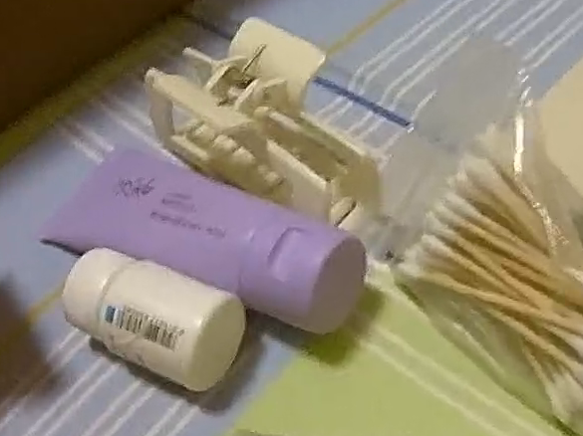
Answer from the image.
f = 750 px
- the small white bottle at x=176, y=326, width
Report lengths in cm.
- 2.6 cm
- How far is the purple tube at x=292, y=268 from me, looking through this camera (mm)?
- 186 mm
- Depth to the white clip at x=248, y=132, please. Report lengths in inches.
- 7.9 in
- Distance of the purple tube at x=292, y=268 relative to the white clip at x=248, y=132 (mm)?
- 44 mm
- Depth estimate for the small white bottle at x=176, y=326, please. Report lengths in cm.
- 18.0 cm
